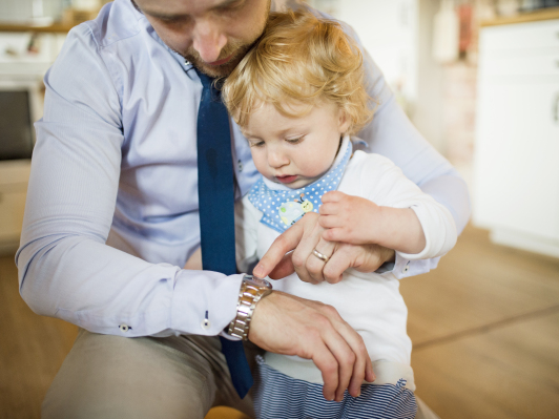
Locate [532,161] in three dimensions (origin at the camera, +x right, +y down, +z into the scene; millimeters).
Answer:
(1341, -257, 2660)

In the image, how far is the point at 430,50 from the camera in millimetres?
4377

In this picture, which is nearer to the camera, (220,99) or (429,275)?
(220,99)

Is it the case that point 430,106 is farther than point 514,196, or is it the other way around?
point 430,106

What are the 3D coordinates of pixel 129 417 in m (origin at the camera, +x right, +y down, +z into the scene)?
(-0.22, 0.31, 0.76)

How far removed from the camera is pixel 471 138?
448cm

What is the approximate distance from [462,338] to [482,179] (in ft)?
4.55

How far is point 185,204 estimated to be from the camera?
108 cm

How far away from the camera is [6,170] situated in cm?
291

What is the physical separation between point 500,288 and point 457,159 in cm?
257

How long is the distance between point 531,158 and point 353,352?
230 cm

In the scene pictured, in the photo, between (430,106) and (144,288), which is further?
(430,106)

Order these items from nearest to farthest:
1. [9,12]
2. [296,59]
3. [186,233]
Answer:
[296,59]
[186,233]
[9,12]

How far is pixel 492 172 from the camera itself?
2886 millimetres

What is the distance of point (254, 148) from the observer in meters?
0.98

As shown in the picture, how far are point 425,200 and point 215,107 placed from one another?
1.44 feet

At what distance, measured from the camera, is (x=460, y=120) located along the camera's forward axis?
4.54 m

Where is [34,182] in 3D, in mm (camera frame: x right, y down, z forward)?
(-420, -47, 872)

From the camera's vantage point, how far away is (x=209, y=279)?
81cm

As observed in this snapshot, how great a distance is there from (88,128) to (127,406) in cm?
48

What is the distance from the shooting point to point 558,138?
251 centimetres

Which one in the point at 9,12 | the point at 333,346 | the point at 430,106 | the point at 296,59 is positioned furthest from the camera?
the point at 430,106

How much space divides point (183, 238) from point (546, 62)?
89.8 inches
